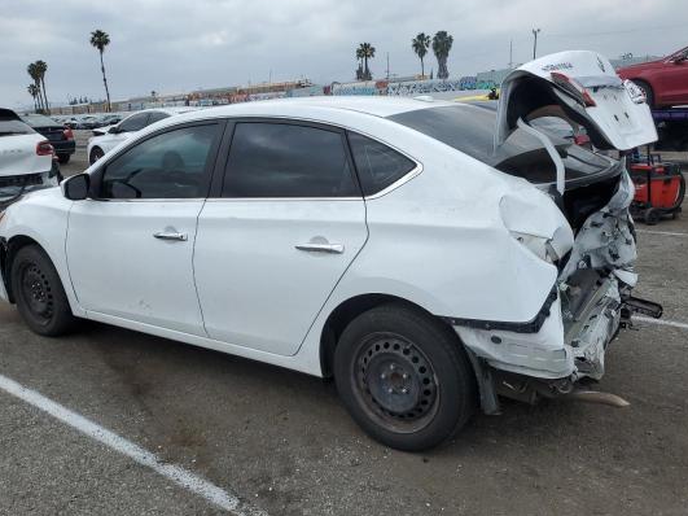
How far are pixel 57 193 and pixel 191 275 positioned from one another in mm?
1569

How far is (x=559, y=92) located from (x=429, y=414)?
160 centimetres

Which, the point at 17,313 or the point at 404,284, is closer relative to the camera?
the point at 404,284

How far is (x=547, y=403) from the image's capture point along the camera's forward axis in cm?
371

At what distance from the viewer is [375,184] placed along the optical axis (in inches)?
125

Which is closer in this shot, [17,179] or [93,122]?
[17,179]

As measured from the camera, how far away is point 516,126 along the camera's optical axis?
3.20m

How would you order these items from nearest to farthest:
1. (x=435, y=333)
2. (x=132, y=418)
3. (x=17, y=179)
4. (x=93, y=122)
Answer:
(x=435, y=333) < (x=132, y=418) < (x=17, y=179) < (x=93, y=122)

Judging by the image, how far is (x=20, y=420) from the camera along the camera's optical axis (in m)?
3.67

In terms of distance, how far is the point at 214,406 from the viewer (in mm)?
3793

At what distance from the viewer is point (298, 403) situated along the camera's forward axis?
380cm

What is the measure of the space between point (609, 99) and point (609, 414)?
1.67 meters

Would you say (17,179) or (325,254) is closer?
(325,254)

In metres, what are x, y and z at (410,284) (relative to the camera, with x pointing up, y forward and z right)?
(-0.12, 2.93, 0.29)

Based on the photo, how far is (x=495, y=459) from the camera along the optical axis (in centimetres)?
318

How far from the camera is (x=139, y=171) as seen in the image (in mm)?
4109

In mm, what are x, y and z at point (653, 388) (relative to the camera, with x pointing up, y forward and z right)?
(-760, 3857, 1805)

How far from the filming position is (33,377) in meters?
4.22

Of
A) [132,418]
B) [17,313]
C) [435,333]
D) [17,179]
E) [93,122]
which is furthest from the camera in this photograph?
[93,122]

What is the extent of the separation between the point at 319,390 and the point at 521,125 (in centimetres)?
192

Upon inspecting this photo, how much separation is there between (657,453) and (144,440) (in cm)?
258

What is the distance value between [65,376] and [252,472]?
1791 millimetres

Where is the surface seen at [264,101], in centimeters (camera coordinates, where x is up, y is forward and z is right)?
(94, 396, -48)
